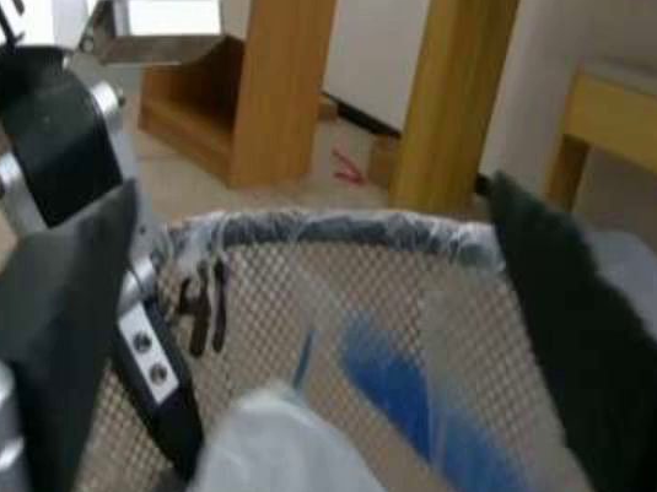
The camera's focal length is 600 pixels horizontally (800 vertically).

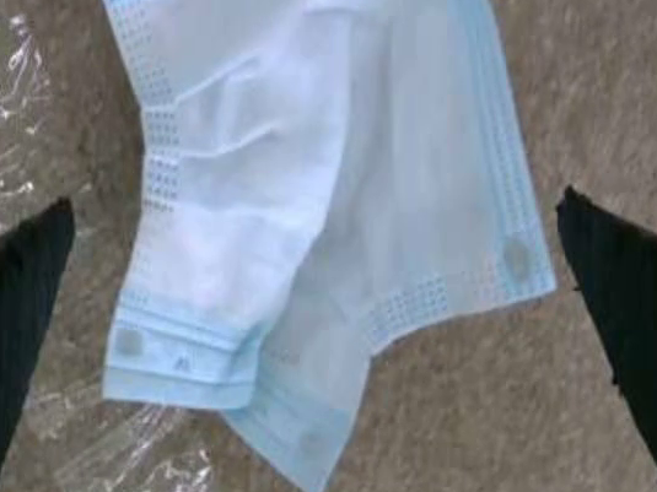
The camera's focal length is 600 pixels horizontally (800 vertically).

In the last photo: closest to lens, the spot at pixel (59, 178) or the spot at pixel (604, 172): The spot at pixel (59, 178)
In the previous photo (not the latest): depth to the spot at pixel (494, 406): 0.21 m
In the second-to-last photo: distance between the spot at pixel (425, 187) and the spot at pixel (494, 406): 1.55 m
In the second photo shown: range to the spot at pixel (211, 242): 0.16 m
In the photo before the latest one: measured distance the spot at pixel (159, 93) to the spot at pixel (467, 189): 0.97 m
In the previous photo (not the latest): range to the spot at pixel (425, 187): 1.74 m
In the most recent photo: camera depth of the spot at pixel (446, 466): 0.25 m
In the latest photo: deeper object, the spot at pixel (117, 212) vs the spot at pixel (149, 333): The spot at pixel (117, 212)
